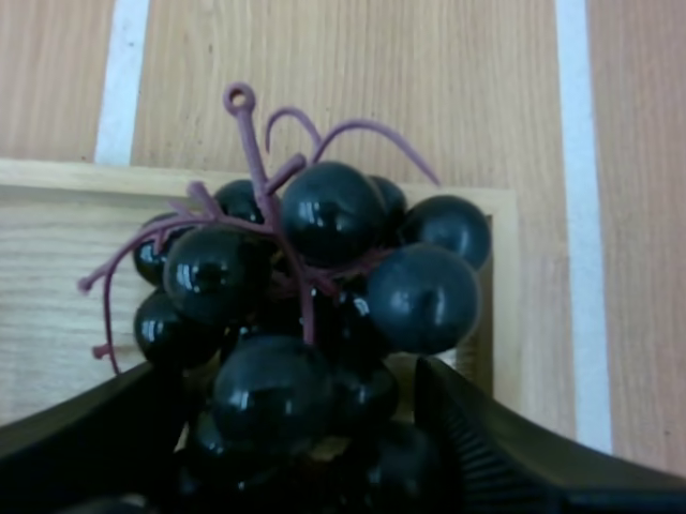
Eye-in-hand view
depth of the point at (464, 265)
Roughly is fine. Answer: 8cm
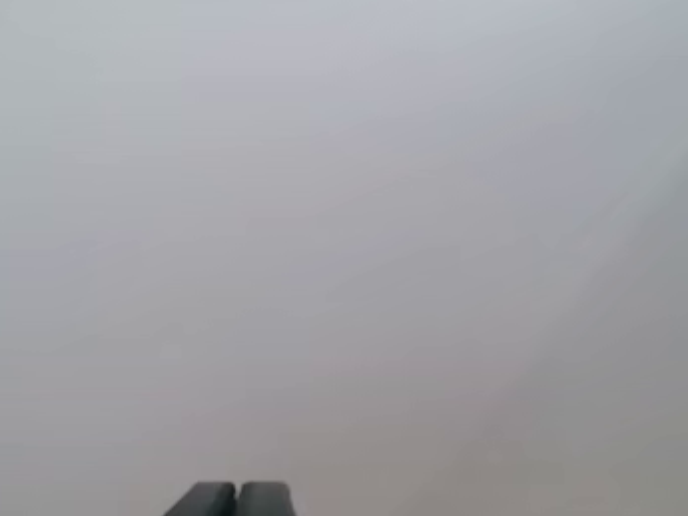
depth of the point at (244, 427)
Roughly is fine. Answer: 55cm
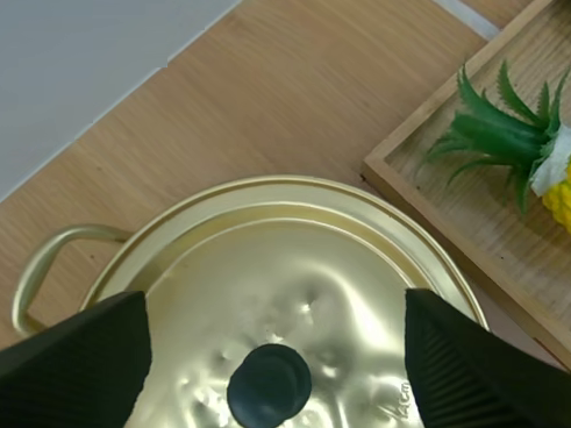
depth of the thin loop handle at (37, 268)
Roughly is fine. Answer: 18cm
